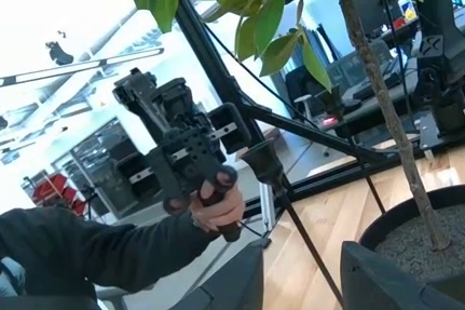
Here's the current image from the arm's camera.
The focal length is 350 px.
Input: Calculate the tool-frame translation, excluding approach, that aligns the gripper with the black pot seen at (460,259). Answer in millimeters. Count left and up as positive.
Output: -117, -67
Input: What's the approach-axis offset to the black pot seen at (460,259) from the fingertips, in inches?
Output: 4.3
